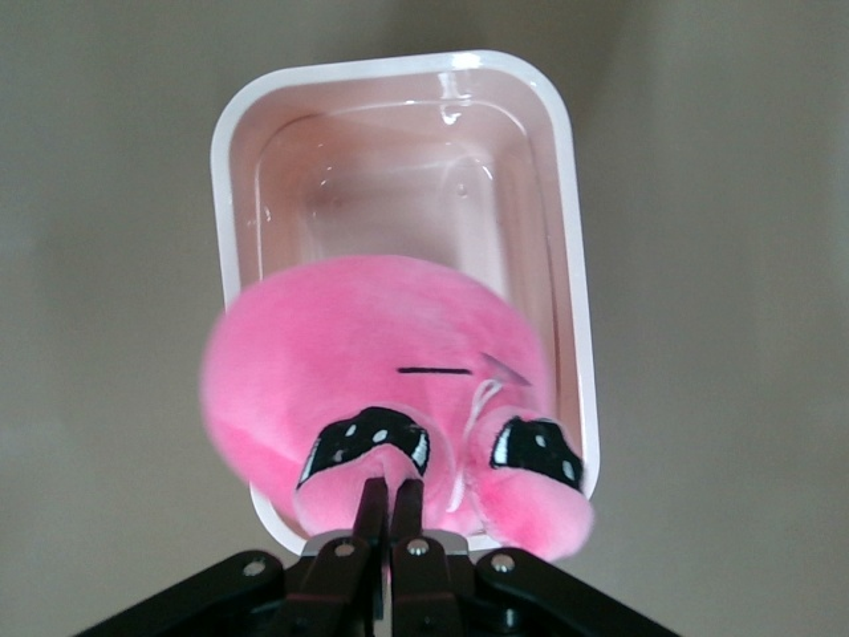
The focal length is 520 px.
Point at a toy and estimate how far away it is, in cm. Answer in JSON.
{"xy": [354, 370], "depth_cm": 21.3}
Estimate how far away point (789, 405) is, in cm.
48.9
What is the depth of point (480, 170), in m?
0.47
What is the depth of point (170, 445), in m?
0.48
